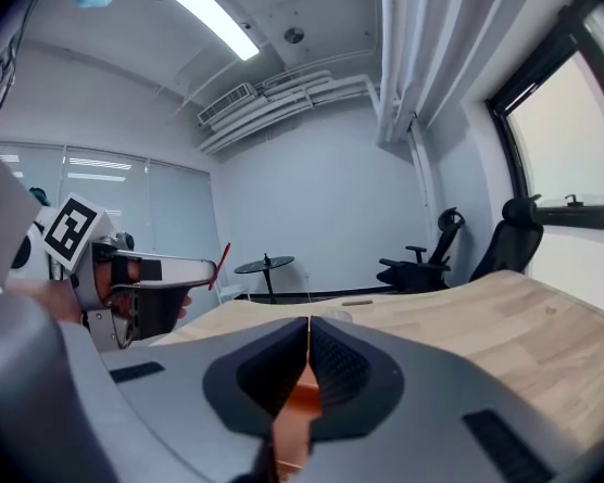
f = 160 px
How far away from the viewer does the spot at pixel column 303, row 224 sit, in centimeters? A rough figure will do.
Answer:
About 225 cm.
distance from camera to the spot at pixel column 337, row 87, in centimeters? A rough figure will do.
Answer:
About 149 cm.
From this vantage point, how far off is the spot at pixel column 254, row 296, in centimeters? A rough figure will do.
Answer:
About 265 cm.
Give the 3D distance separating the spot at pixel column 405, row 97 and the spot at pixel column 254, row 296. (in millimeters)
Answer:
About 3166 mm.
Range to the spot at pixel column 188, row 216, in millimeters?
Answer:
About 2091 mm.
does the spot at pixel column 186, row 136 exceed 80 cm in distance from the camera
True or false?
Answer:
True.
